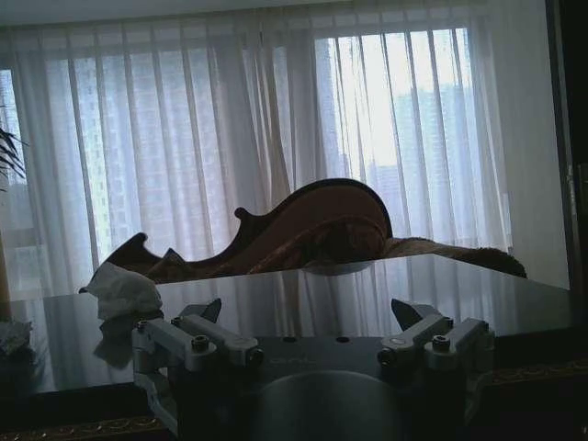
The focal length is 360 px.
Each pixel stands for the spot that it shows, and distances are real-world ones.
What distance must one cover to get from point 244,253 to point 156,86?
1.418m

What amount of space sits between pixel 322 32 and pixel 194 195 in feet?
4.841

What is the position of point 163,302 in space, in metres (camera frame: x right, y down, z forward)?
(-0.183, 0.117, 0.523)

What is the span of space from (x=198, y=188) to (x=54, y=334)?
2.141 m

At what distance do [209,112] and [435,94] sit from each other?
1637mm

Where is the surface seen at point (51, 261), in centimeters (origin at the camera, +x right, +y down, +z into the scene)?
(-164.2, 26.7, 246.2)

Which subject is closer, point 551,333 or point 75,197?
point 551,333

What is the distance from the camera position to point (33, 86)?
243.4 centimetres

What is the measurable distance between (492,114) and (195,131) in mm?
2147

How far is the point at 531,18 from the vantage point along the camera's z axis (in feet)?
5.835

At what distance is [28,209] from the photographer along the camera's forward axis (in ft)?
8.040

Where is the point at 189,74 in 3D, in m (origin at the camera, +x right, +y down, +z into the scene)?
(-0.693, -1.032, 2.487)

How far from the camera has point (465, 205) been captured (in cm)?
263.7

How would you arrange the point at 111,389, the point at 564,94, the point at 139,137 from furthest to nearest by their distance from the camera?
1. the point at 139,137
2. the point at 564,94
3. the point at 111,389

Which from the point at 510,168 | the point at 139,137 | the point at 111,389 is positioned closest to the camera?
the point at 111,389

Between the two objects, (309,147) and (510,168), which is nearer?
(510,168)

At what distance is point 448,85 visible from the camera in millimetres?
2606

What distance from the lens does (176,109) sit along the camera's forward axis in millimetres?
2489

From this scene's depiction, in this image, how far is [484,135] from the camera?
263.6cm

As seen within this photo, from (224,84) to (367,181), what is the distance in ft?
3.987

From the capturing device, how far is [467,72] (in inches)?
102.86

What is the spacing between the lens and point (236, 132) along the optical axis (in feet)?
8.254
